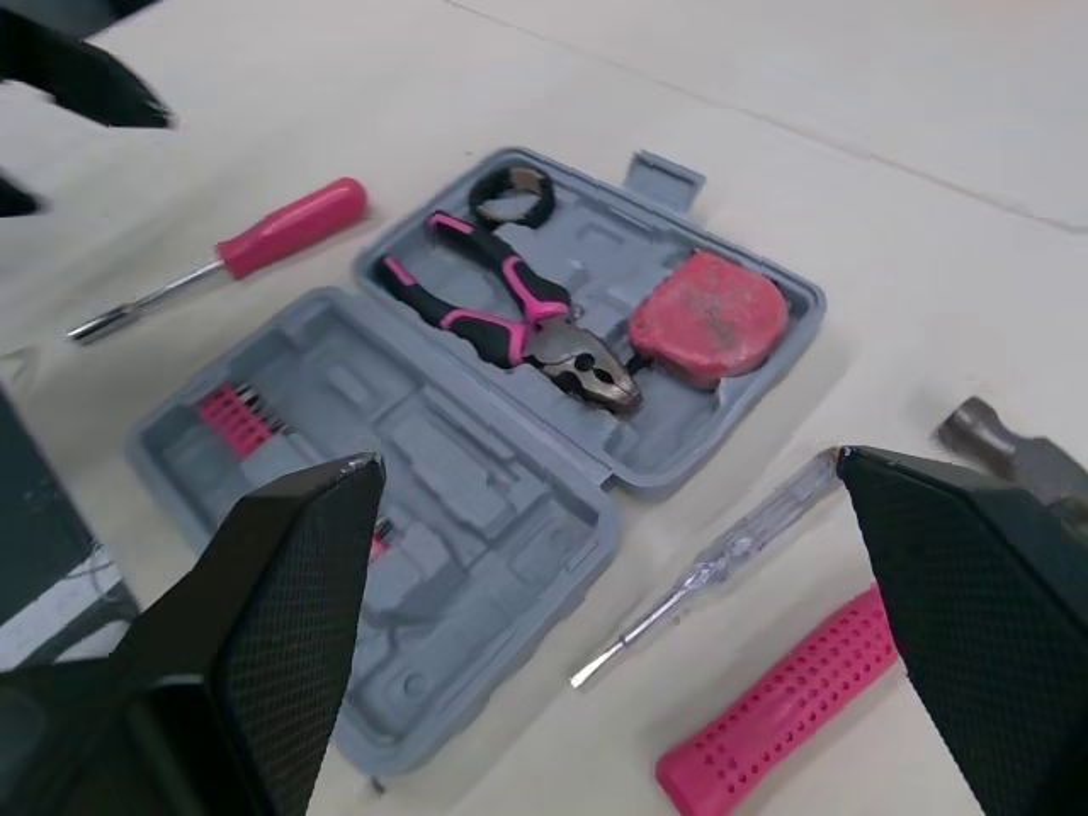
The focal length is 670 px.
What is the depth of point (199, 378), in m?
0.309
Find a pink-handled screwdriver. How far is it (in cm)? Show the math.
Location: (334, 208)
Opposite edges: (73, 341), (364, 192)
Apparent span = sqrt((364 - 73)**2 + (341 - 192)**2) = 327 px
True span ~ 18.0 cm
Depth = focal length * true span / apparent span = 670 * 18.0 / 327 = 36.9 cm
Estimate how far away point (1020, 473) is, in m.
0.235
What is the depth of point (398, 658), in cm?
23.3
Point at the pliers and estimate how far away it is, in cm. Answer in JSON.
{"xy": [568, 352], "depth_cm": 28.2}
